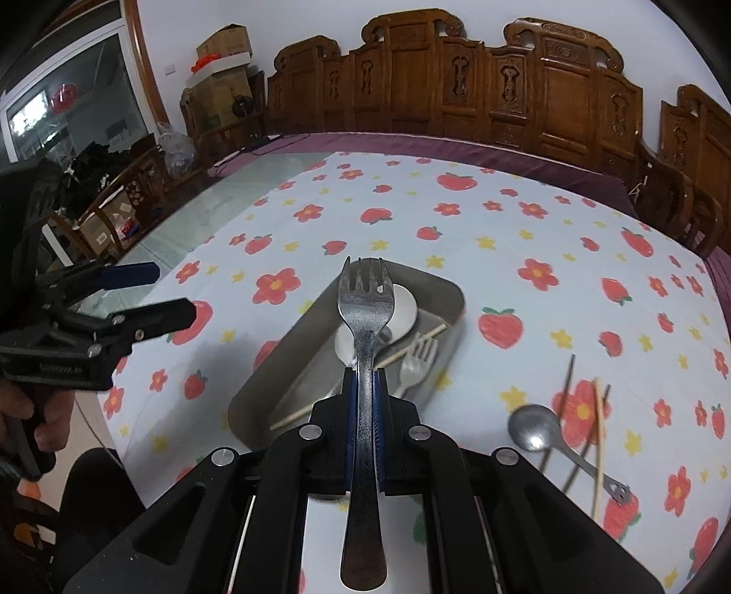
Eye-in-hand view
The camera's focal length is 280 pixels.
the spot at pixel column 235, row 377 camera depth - 10.9 in
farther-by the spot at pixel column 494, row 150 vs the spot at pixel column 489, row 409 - 26.3 in
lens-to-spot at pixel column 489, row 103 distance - 33.6 in
